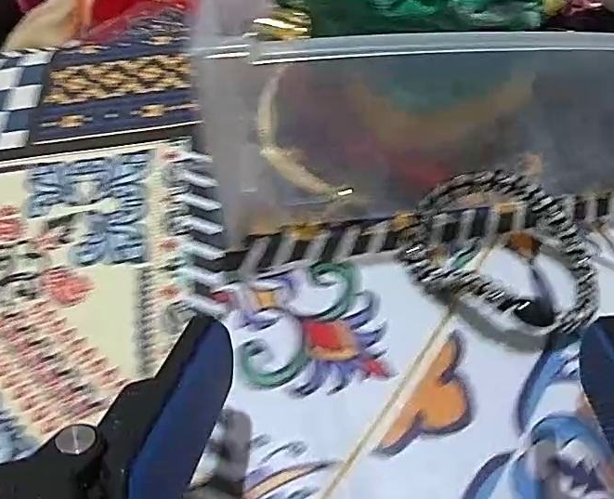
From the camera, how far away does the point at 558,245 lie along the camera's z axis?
0.601ft

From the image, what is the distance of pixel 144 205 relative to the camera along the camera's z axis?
19.8cm

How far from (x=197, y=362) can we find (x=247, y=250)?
8.6cm

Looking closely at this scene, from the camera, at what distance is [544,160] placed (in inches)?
6.84

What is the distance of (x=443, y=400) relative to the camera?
0.155 metres

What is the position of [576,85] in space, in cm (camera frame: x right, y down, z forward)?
(7.6, -4.6, 14.4)

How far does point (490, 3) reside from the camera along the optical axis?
0.147 m

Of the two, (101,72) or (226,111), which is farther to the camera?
(101,72)

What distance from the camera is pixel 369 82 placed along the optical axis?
5.36 inches

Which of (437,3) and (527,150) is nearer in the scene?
(437,3)

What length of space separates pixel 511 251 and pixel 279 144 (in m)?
0.087

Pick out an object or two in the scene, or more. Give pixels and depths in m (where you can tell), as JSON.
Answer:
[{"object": "patterned cloth", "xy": [33, 246], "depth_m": 0.189}, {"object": "clear plastic box", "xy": [499, 78]}, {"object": "black-and-white striped hair band", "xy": [499, 254]}]

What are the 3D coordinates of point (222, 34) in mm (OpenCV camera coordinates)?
(-22, -52, 133)

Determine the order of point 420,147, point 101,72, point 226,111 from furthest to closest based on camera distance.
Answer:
point 101,72 → point 420,147 → point 226,111

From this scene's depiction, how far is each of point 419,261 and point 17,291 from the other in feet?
0.449

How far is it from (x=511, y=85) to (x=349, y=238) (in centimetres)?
7.4

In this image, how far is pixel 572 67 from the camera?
0.137m

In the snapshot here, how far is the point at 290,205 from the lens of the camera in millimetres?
178
